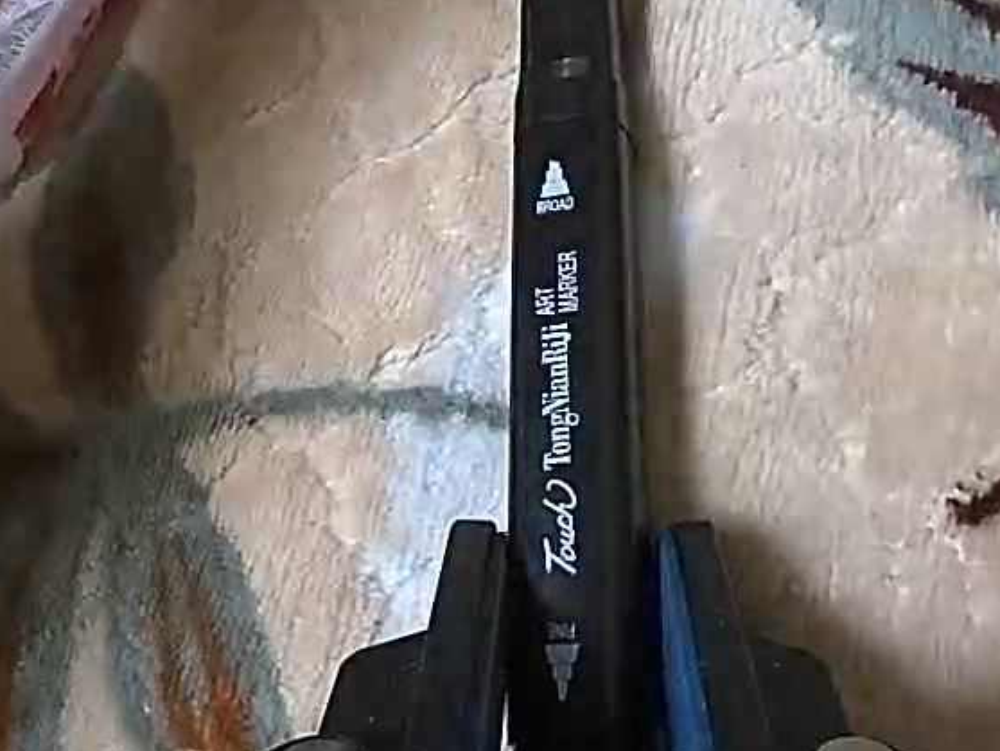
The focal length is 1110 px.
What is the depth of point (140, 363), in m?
0.157
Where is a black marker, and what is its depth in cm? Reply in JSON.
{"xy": [580, 714], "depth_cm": 10.8}
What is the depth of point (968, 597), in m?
0.109
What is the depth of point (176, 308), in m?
0.160
